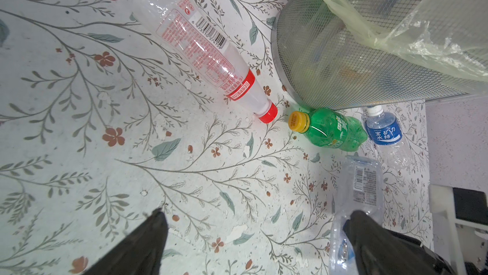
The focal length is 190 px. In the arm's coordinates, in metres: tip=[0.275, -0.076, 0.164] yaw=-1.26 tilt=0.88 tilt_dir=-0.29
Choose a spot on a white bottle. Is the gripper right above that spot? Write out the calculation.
White bottle: at (164, 10)
Where the gripper would land: (185, 184)
Offset right in the image ~ -0.045 m
Offset up in the image ~ 0.154 m
Image right, in the arm's axes = (cos(yaw), sin(yaw)) = (cos(-1.26), sin(-1.26)) = (0.306, -0.952)
Image up, in the arm's axes = (-sin(yaw), cos(yaw)) = (0.952, 0.306)
Move = offset right * image right + offset up * image up = -0.045 * (0.306, -0.952) + 0.154 * (0.952, 0.306) = (0.133, 0.090) m
Target = tip + move = (0.275, -0.076) + (0.133, 0.090) = (0.408, 0.014) m
Length of the move = sqrt(0.133**2 + 0.090**2) = 0.161 m
Lined up (within 0.02 m)? 0.161 >= 0.02, so no
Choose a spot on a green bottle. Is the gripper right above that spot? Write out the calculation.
Green bottle: at (332, 130)
Where the gripper would land: (185, 184)
Offset right in the image ~ 0.203 m
Offset up in the image ~ 0.066 m
Image right, in the arm's axes = (cos(yaw), sin(yaw)) = (cos(-1.26), sin(-1.26)) = (0.306, -0.952)
Image up, in the arm's axes = (-sin(yaw), cos(yaw)) = (0.952, 0.306)
Move = offset right * image right + offset up * image up = 0.203 * (0.306, -0.952) + 0.066 * (0.952, 0.306) = (0.125, -0.173) m
Target = tip + move = (0.275, -0.076) + (0.125, -0.173) = (0.400, -0.249) m
Length of the move = sqrt(0.125**2 + (-0.173)**2) = 0.213 m
Lined up (within 0.02 m)? 0.213 >= 0.02, so no
